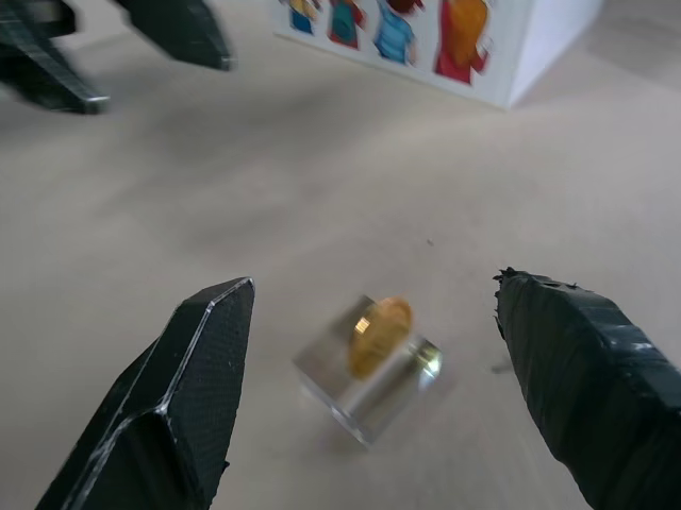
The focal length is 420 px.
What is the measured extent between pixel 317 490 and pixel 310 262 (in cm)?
7.1

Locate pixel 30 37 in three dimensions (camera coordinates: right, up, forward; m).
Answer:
(-0.069, 0.050, 0.095)

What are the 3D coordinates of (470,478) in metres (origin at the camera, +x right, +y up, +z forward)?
(0.033, -0.054, 0.100)

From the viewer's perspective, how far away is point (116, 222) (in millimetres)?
169

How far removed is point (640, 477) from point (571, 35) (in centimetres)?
22.7

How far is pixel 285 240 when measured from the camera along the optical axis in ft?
0.508

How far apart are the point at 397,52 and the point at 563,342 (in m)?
0.180

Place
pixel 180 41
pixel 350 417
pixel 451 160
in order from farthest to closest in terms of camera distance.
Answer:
1. pixel 451 160
2. pixel 180 41
3. pixel 350 417

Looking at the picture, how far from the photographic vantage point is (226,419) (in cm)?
7.8

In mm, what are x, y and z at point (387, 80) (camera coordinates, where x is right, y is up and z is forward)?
(28, 89, 213)

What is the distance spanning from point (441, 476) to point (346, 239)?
8.2cm

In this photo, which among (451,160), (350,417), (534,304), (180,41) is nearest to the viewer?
(534,304)

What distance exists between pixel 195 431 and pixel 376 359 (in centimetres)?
5.5

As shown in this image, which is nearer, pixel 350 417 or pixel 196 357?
pixel 196 357

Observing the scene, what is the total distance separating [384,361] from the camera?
115 millimetres

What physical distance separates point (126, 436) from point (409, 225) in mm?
119

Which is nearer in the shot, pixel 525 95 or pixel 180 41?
pixel 180 41

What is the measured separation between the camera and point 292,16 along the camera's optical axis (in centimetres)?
23.7

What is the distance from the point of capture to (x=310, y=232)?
157 millimetres

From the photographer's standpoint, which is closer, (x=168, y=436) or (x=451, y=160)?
(x=168, y=436)

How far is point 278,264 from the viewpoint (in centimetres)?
14.7

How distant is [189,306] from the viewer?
76 mm

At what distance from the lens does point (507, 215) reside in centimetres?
15.4
